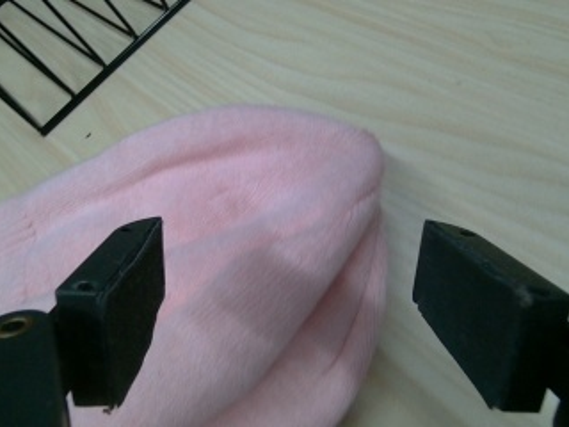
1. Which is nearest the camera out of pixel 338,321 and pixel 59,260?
The closer one is pixel 338,321.
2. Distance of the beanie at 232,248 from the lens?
I'd say 0.149 meters.
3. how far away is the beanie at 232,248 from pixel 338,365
Straight line: 0.060 meters.
